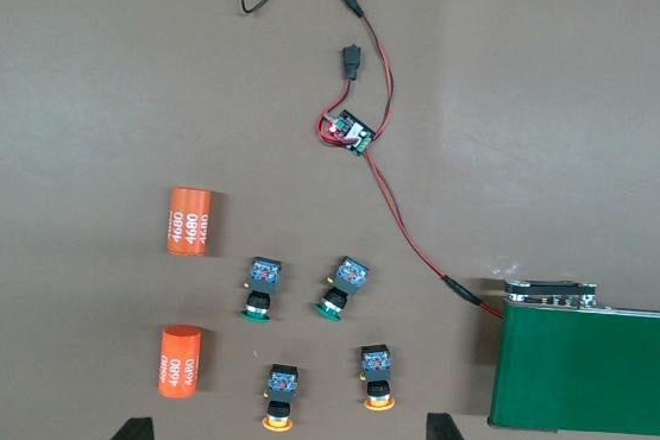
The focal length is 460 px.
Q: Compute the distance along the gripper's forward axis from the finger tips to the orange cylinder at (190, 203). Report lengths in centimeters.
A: The forward distance from the fingertips along the gripper's axis to the orange cylinder at (190, 203) is 38 centimeters.
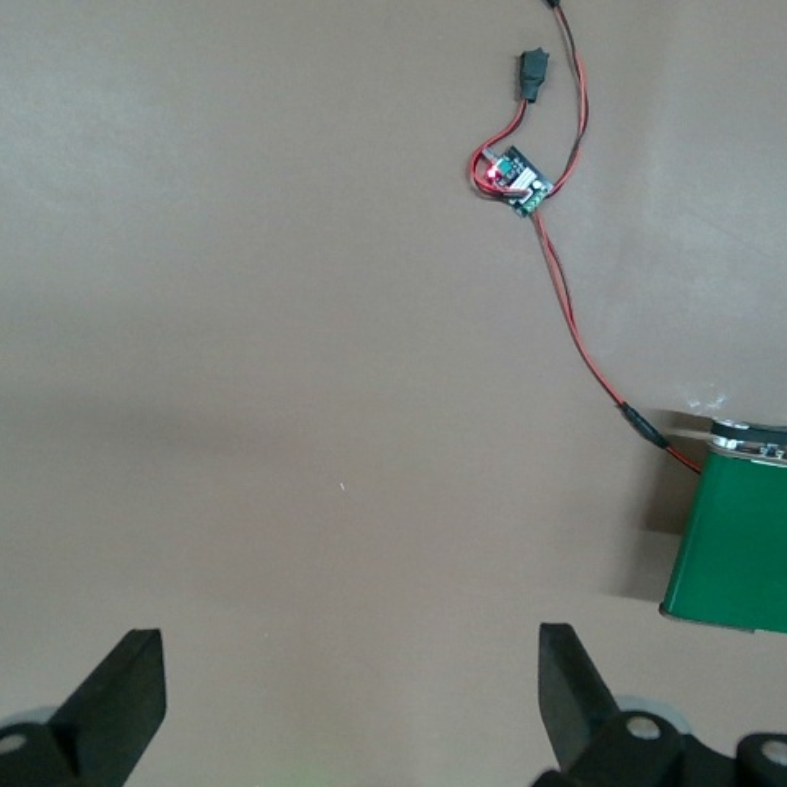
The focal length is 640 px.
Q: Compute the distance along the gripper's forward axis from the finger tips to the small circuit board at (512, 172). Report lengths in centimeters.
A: The forward distance from the fingertips along the gripper's axis to the small circuit board at (512, 172) is 38 centimeters.
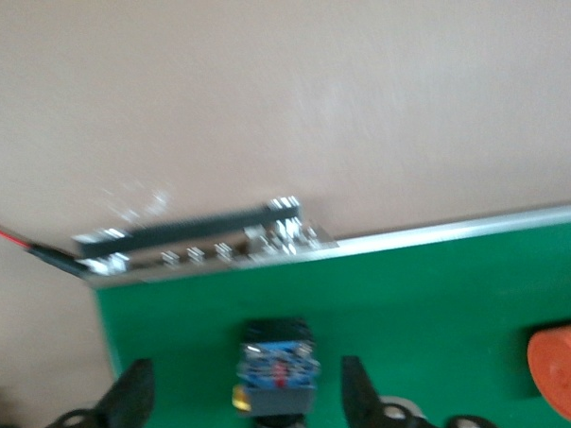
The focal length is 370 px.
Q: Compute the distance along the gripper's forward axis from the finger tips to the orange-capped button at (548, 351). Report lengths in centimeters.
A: The forward distance from the fingertips along the gripper's axis to the orange-capped button at (548, 351) is 3 centimeters.
